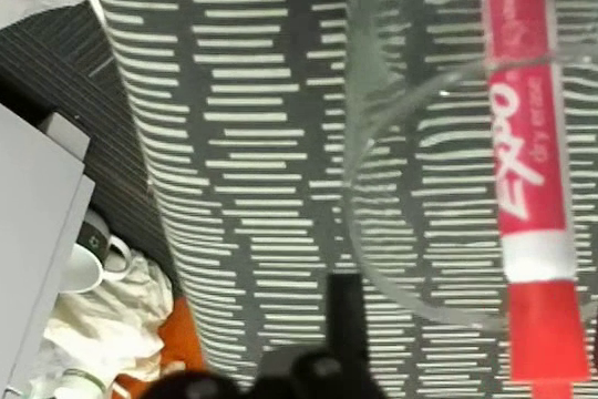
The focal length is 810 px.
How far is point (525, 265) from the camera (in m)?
0.197
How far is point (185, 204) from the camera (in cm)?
29.1
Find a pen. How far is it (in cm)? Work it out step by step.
Pixel: (529, 131)
Edges: (494, 153), (562, 147)
Size in the image = sqrt((562 - 494)**2 + (153 - 147)**2) = 68 px
Physical size ~ 1.7 cm
Depth = focal length * physical size / size in the image = 810 * 1.7 / 68 = 20.2 cm
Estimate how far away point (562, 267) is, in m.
0.195
